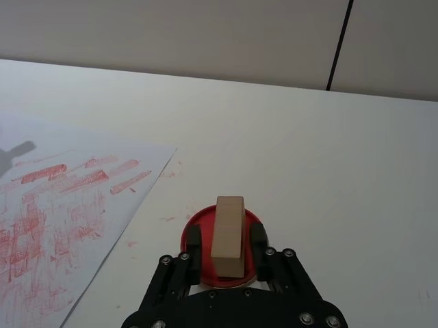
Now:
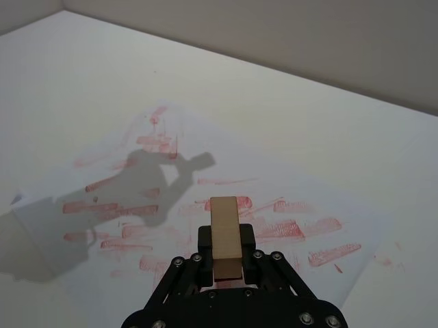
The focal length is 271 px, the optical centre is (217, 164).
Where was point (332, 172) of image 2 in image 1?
[134, 130]
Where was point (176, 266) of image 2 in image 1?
on the gripper
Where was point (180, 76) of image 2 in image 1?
[1, 87]
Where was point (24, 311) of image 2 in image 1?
out of view
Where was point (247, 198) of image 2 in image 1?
[62, 165]
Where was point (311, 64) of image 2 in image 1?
[120, 58]
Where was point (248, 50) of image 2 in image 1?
[67, 56]
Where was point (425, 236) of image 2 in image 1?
[196, 152]
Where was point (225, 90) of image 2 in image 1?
[48, 91]
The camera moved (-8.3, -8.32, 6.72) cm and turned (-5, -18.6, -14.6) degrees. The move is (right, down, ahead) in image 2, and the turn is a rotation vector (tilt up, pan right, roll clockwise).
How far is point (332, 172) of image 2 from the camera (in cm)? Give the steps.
In image 1: (134, 130)
Lens distortion: small
Without the rotation = (134, 130) rotated by (5, 18.6, 14.6) degrees = (237, 99)
Disparity in x = 237 - 332 = -95 px
Pixels from centre = 237 - 217 = 20 px
Depth = (focal length * move right - pixels from centre * move ahead) / disparity = (271 * (-8.3) - 20 * 6.72) / (-95) = (-2249.3 - 134.4) / (-95) = -2383.7 / (-95) = 25.1 cm
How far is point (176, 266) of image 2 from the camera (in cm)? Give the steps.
In image 1: it moves with the camera, so can't triangulate
Depth ~ 14.2 cm
